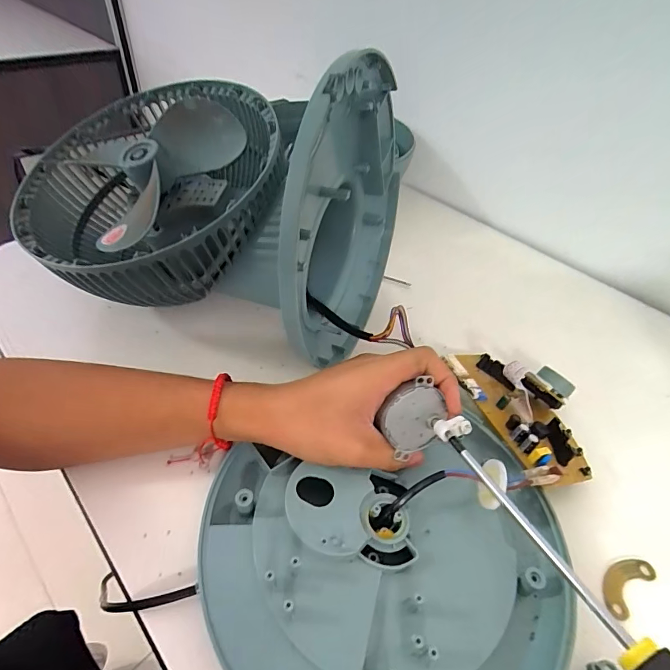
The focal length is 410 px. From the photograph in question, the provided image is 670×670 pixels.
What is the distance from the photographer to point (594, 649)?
261 millimetres

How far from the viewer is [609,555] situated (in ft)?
0.99

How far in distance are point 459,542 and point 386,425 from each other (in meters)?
0.10

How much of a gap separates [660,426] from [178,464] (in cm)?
42.5

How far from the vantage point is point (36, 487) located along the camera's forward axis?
3.101ft

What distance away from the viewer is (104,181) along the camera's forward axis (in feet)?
1.56

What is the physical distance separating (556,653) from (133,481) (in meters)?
0.30

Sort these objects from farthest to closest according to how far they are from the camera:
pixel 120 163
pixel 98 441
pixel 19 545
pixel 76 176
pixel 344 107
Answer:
pixel 19 545, pixel 76 176, pixel 120 163, pixel 344 107, pixel 98 441

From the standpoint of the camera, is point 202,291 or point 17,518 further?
point 17,518

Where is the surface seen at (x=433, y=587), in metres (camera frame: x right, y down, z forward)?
(0.062, 0.160, 0.260)

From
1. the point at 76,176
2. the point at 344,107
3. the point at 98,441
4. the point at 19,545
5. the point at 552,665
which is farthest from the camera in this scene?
the point at 19,545

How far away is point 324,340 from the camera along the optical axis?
0.40 meters

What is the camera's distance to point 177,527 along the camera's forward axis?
289mm

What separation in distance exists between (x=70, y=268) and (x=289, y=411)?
0.21 m

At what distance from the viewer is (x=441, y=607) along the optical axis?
25.3 cm

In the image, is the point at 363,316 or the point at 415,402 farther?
the point at 363,316

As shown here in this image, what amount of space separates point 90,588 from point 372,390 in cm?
100.7

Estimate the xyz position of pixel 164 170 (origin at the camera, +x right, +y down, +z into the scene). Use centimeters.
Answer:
(-16.7, -16.1, 39.1)

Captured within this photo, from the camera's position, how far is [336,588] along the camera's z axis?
24.8cm

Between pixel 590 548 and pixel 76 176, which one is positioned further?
pixel 76 176

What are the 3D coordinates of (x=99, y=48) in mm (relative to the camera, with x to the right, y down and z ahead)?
(-648, -791, 1100)

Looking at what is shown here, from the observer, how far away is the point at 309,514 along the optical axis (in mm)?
270

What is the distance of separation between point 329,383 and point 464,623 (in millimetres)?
166
